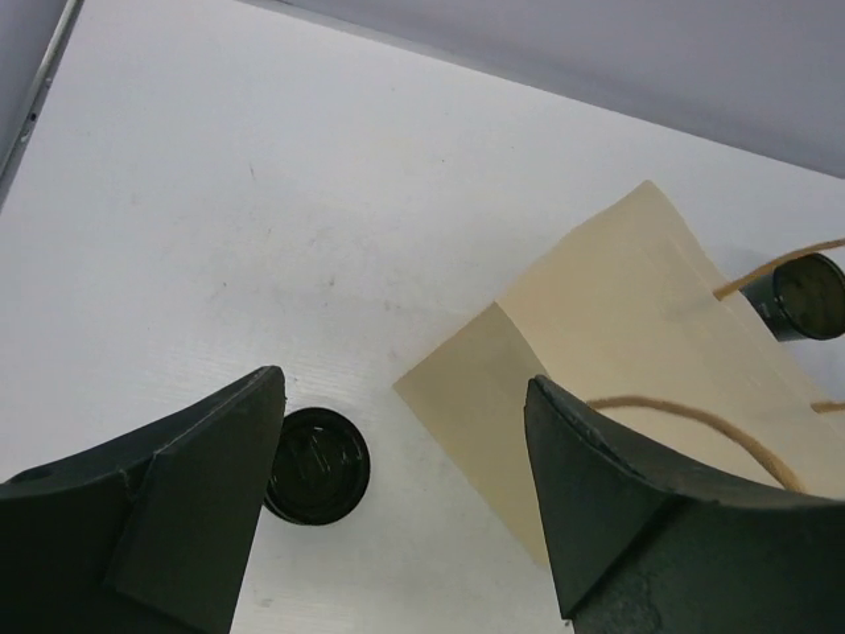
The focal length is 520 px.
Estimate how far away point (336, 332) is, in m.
0.486
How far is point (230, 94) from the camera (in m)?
0.519
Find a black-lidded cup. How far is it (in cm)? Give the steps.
Pixel: (799, 300)
Opposite edges: (792, 260), (792, 340)
Size in the image = 340 - 260 = 80 px
True size: about 8.1 cm
Distance = focal length * true size / size in the image = 520 * 8.1 / 80 = 52.6 cm
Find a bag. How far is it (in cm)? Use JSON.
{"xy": [626, 316], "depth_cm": 24.6}
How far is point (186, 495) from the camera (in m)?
0.090
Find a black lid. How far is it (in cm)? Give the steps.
Pixel: (318, 482)
Opposite edges: (308, 523), (335, 413)
Size in the image = sqrt((335 - 308)^2 + (523 - 413)^2) = 113 px
True size: about 8.8 cm
Distance = focal length * true size / size in the image = 520 * 8.8 / 113 = 40.5 cm
